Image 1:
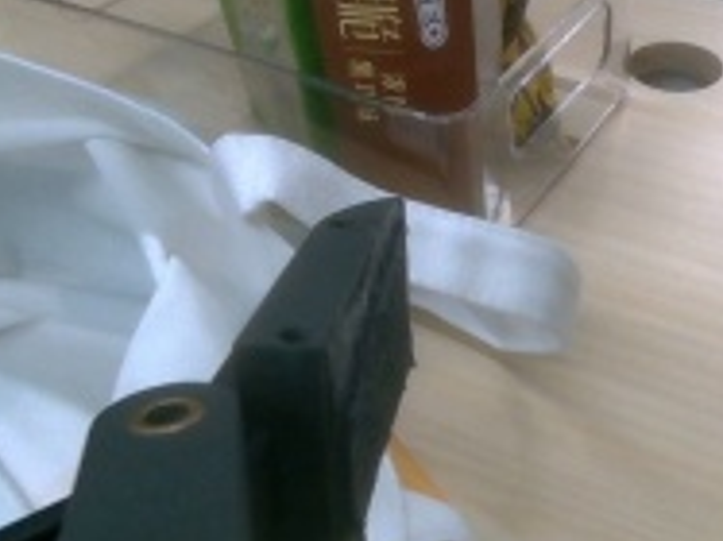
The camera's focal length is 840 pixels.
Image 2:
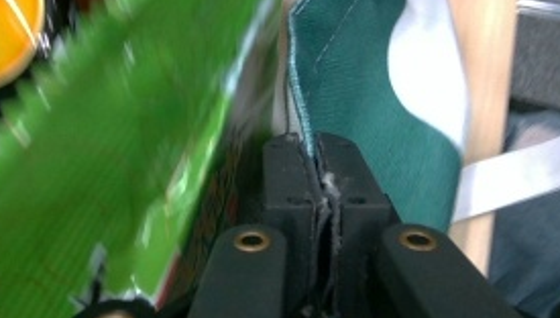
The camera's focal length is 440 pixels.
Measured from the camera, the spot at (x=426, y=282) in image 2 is 63 millimetres away.
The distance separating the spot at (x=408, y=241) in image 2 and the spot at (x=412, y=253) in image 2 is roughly 5 millimetres.
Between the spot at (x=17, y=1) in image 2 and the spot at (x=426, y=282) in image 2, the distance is 125 millimetres.
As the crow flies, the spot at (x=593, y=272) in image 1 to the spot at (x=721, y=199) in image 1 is 70 millimetres.
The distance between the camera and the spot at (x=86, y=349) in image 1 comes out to 327 millimetres.
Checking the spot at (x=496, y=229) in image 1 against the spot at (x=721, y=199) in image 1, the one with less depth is the spot at (x=496, y=229) in image 1.
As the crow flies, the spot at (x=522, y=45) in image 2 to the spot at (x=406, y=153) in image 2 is 1141 millimetres.
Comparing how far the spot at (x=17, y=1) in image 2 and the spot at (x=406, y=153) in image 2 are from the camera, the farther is the spot at (x=406, y=153) in image 2.
